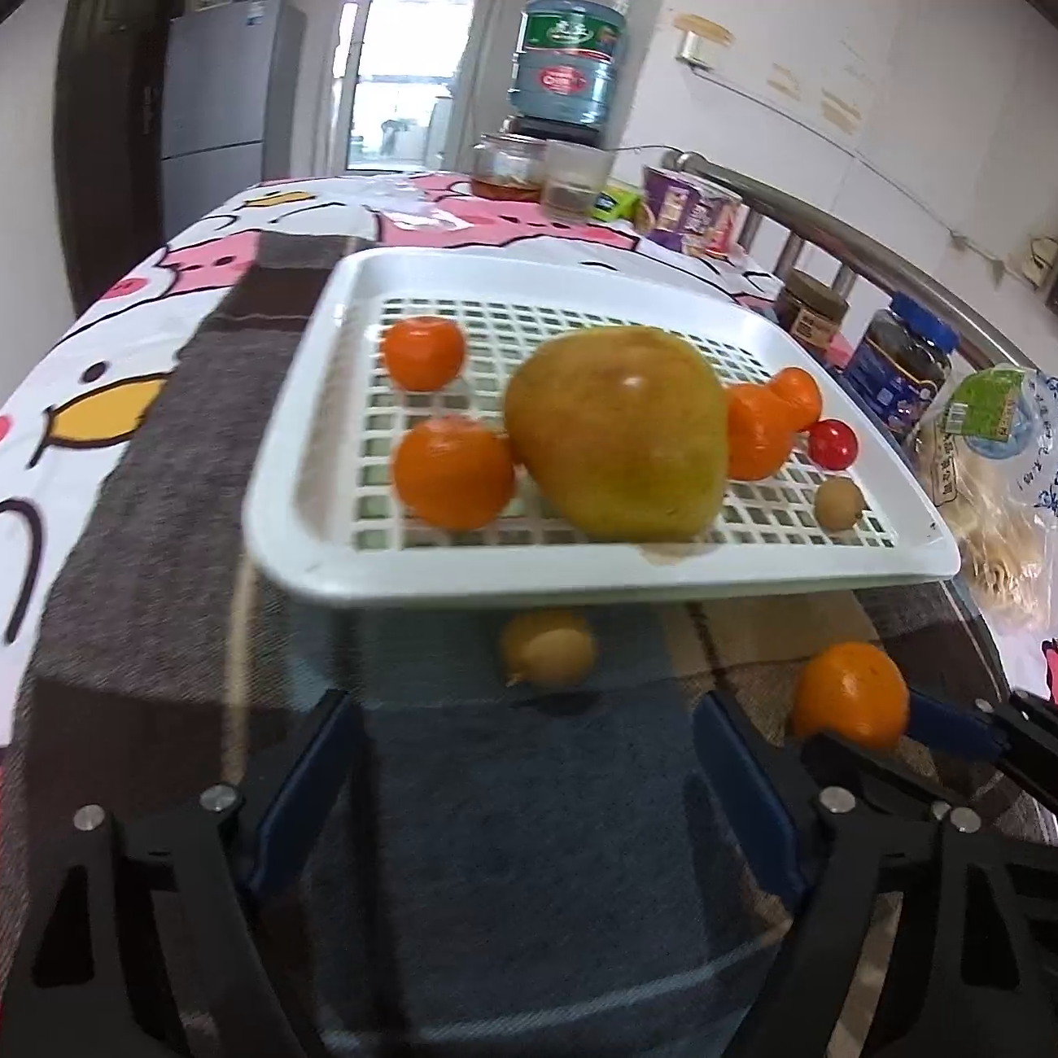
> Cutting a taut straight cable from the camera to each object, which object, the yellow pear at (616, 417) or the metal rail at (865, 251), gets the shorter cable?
the yellow pear
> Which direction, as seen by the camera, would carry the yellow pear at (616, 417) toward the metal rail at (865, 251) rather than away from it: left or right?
right
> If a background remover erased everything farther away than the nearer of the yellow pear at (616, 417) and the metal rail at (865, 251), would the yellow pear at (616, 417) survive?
yes
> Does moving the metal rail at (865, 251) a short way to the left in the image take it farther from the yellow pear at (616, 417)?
no
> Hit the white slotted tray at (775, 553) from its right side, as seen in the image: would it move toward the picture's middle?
yes
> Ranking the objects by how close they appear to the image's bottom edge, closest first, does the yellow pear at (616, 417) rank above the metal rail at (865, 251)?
yes
